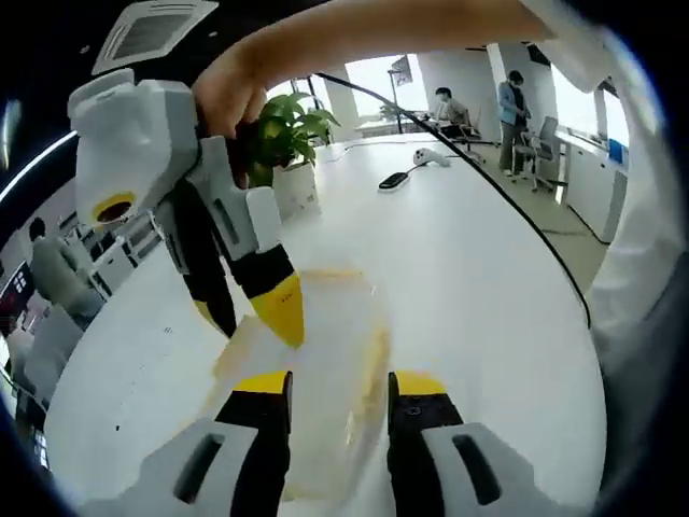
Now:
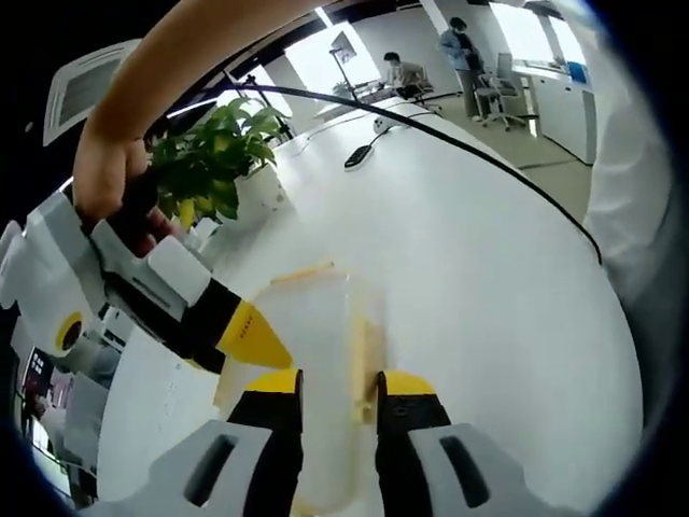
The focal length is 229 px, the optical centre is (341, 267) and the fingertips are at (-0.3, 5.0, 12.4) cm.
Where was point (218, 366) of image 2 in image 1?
[229, 330]
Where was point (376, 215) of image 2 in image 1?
[400, 240]
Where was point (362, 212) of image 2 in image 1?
[387, 234]
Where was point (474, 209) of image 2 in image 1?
[491, 258]
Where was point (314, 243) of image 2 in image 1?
[336, 248]
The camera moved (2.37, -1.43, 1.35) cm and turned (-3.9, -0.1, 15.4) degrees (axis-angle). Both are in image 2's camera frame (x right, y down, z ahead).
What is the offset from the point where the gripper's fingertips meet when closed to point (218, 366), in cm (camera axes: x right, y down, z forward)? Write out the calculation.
Match in image 1: (229, 330)
Lens distortion: too large to triangulate
Depth by eye ≈ 14.7 cm
Right of the camera ≈ -9.6 cm
Down from the camera ≈ 7.7 cm
Offset = (right, down, depth) - fingertips = (-9.6, 7.7, 14.7) - (-0.3, 5.0, 12.4) = (-9.3, 2.7, 2.3) cm
Between the fingers? no
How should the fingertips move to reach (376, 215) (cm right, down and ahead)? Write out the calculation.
Match in image 1: (400, 240)
Lens distortion: too large to triangulate
Depth by eye ≈ 32.9 cm
Right of the camera ≈ 5.2 cm
Down from the camera ≈ -7.6 cm
Offset = (right, down, depth) - fingertips = (5.2, -7.6, 32.9) - (-0.3, 5.0, 12.4) = (5.5, -12.6, 20.5) cm
Between the fingers? no
